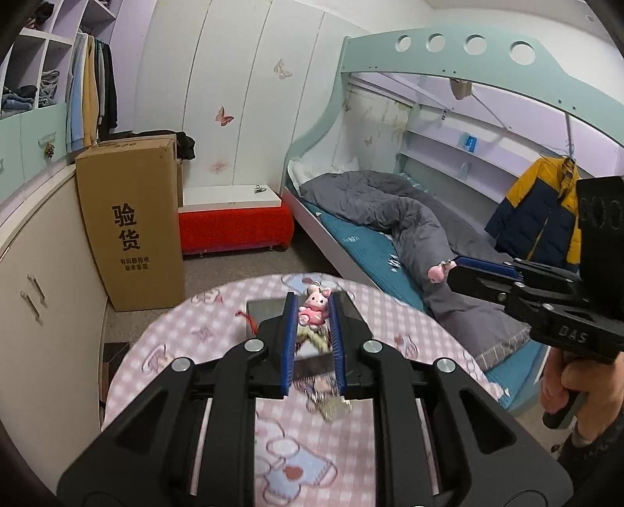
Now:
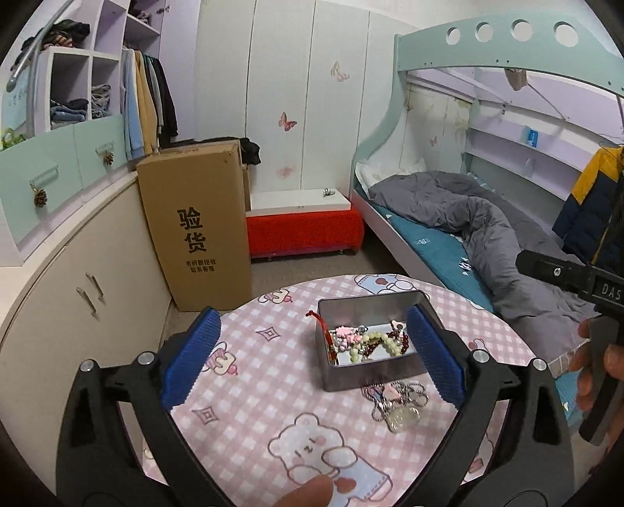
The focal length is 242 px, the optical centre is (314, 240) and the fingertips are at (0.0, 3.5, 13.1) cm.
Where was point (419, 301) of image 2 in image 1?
[342, 300]
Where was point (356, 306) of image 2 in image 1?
[282, 306]
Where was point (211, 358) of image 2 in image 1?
[152, 359]
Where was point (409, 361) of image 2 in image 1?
[332, 355]
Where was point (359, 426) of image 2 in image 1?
[296, 417]
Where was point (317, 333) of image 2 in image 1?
[247, 332]
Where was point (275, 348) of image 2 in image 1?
[210, 347]
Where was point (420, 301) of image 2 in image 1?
[343, 300]
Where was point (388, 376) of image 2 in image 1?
[317, 370]
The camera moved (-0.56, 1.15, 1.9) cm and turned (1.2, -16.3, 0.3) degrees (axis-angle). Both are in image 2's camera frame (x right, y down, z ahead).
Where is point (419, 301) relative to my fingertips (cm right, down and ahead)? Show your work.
Same point in image 1: (342, 300)
Lens distortion: small
Corrected for the turn = (342, 300) rotated by (-1.2, 16.3, -0.3) degrees = (417, 310)
Shift in y = 310 - 301 = 9 px, too small to triangulate
Depth by eye ≈ 30.0 cm
Right of the camera ≈ 14.4 cm
Down from the camera ≈ 8.3 cm
Offset = (right, down, depth) - fingertips = (14.4, 8.3, 30.0) - (0.0, 3.5, 13.1) = (14.4, 4.8, 16.9) cm
Between the fingers? no
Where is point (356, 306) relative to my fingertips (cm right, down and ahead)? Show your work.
Same point in image 1: (282, 306)
Lens distortion: small
Corrected for the turn = (282, 306) rotated by (-1.2, 16.3, -0.3) degrees = (352, 312)
Shift in y = 312 - 306 = 6 px, too small to triangulate
Depth by eye ≈ 29.5 cm
Right of the camera ≈ 5.4 cm
Down from the camera ≈ 8.3 cm
Offset = (right, down, depth) - fingertips = (5.4, 8.3, 29.5) - (0.0, 3.5, 13.1) = (5.4, 4.8, 16.4) cm
Between the fingers? no
